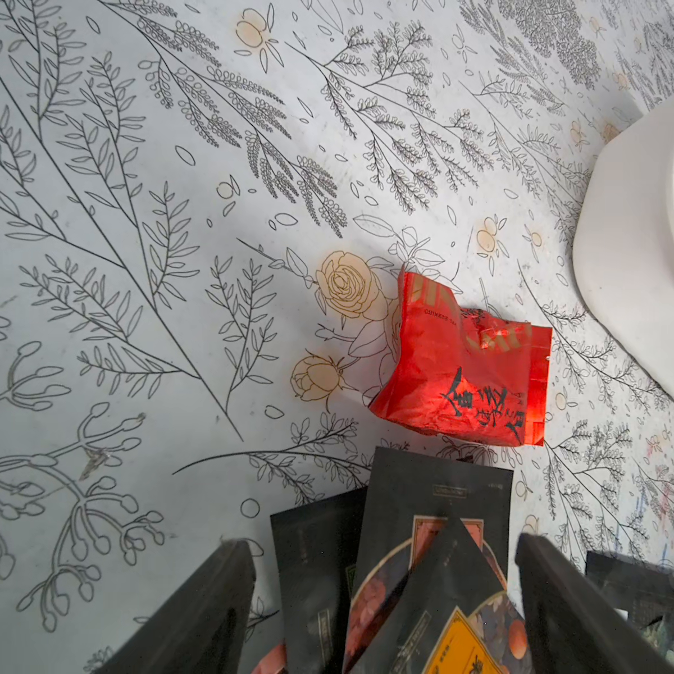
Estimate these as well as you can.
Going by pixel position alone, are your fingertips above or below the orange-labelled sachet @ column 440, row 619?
Above.
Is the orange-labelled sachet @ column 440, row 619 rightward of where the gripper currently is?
Yes.
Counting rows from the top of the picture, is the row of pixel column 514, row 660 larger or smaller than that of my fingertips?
Larger.
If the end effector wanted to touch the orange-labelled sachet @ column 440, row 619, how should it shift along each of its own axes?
Right: 2.2 cm, then down: 5.4 cm, then forward: 1.5 cm.
